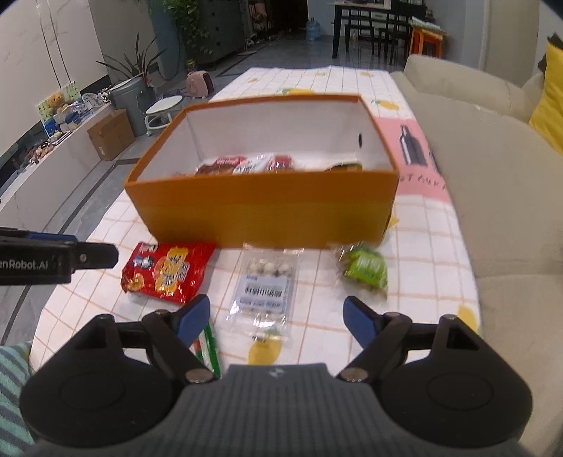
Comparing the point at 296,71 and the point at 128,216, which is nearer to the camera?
the point at 128,216

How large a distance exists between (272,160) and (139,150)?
1419mm

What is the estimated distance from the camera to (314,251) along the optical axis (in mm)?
320

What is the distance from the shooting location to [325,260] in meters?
0.310

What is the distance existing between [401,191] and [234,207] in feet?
0.852

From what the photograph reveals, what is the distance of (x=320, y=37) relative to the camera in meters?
3.627

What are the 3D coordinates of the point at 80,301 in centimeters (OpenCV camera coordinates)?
(-28.6, 9.1, 29.4)

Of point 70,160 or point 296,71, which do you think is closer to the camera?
point 296,71

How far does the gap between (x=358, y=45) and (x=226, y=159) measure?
427.3 centimetres

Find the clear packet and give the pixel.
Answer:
(266, 285)

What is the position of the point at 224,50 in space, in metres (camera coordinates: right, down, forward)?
(-0.689, -2.391, 2.685)

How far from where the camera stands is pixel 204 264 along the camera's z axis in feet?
0.985

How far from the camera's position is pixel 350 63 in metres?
2.435

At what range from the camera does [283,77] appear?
80.3cm

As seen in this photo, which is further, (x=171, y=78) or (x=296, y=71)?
(x=171, y=78)

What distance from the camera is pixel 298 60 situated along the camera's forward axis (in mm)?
2586

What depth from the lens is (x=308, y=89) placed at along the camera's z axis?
69.4 centimetres

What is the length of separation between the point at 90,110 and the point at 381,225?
197.0 centimetres
